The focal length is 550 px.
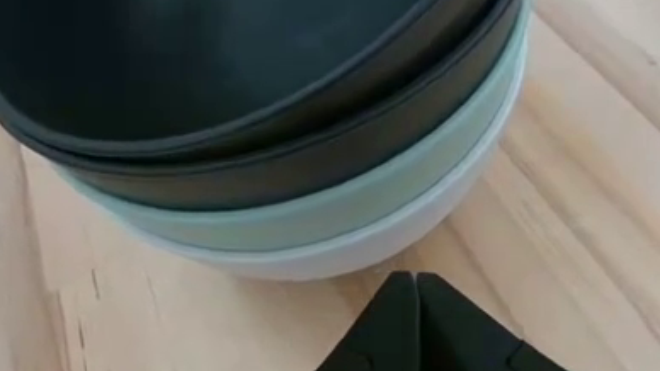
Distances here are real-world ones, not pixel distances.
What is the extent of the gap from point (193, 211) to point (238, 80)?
0.063 meters

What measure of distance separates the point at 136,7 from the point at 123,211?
0.075 metres

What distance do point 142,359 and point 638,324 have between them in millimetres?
182

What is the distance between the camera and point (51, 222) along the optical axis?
26.1 cm

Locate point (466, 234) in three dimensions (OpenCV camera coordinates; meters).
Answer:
(0.054, 0.019, 0.211)

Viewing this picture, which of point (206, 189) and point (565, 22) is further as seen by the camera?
point (565, 22)

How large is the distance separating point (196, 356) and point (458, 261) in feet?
0.346

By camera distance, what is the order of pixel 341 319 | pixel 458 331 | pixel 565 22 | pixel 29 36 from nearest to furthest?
pixel 458 331 < pixel 29 36 < pixel 341 319 < pixel 565 22

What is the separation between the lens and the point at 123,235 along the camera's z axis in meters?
0.247

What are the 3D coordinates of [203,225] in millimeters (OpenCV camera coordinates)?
(-28, 9, 125)

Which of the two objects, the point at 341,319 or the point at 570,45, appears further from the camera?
the point at 570,45

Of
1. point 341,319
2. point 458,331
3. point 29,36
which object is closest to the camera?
point 458,331

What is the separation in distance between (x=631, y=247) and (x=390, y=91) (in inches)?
5.42

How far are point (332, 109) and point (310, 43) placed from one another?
76 mm

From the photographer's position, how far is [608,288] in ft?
0.617

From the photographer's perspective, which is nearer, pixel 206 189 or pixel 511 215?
pixel 206 189

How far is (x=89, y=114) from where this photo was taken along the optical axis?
0.148m

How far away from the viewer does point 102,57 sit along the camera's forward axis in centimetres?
16.4

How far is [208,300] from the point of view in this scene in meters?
0.222

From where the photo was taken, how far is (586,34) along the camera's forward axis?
248 mm

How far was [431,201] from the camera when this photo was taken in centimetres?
13.3

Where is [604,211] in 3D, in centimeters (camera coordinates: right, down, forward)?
(10.5, 1.0, 20.3)

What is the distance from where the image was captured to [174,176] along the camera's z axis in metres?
0.109
